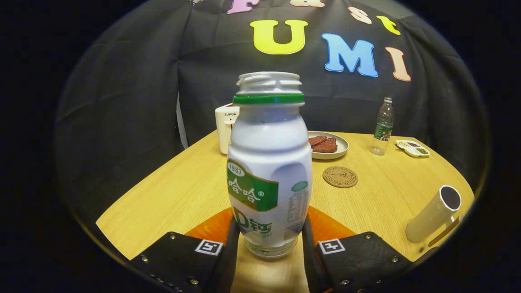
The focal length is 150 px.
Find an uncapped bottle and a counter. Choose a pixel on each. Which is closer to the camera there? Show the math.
Uncapped bottle: at (269, 164), depth ≈ 7.1 cm
Counter: at (387, 196), depth ≈ 23.4 cm
Comparison: 7.1 < 23.4
Closer to the camera: uncapped bottle
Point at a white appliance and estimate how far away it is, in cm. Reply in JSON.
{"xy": [225, 128], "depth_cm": 38.4}
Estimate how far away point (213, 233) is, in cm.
8.3
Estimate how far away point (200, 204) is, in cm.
23.9
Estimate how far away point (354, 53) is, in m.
0.548
